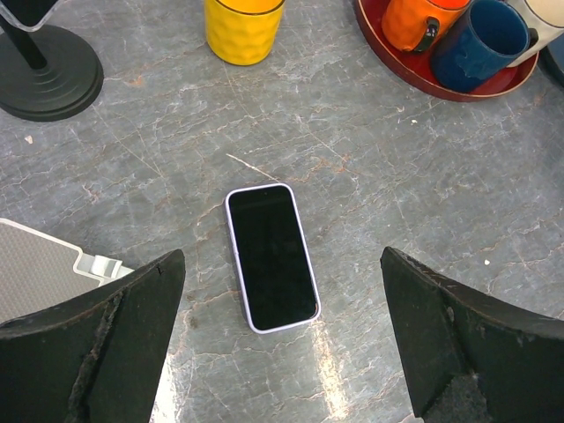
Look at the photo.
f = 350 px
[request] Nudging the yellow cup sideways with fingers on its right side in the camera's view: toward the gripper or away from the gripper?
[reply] away from the gripper
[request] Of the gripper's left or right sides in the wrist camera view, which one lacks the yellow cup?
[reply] right
